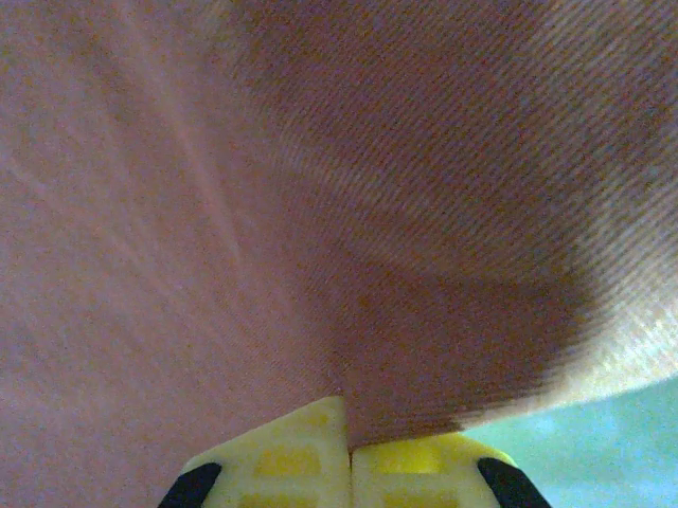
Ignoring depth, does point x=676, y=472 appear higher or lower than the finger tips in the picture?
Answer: lower
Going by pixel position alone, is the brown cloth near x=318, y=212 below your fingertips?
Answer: no
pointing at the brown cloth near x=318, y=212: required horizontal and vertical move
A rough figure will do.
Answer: 1 cm to the left, 4 cm up
